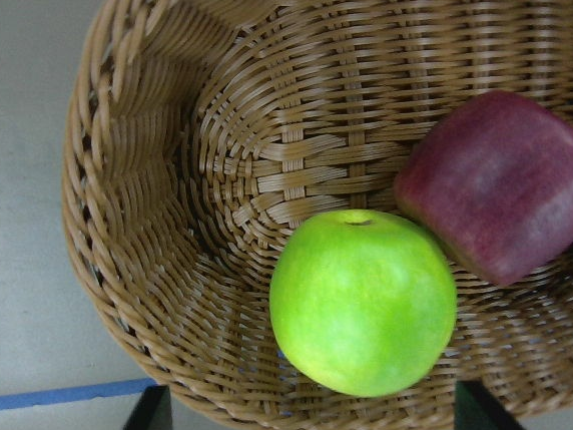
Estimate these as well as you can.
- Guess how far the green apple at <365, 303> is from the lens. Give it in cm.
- Approximately 18 cm
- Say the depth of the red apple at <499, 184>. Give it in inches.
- Approximately 7 in
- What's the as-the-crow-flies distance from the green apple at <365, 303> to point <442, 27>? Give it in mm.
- Approximately 141 mm
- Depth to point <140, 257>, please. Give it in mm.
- Approximately 199 mm
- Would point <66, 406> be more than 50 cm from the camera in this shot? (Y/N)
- N
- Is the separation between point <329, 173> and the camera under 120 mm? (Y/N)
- N
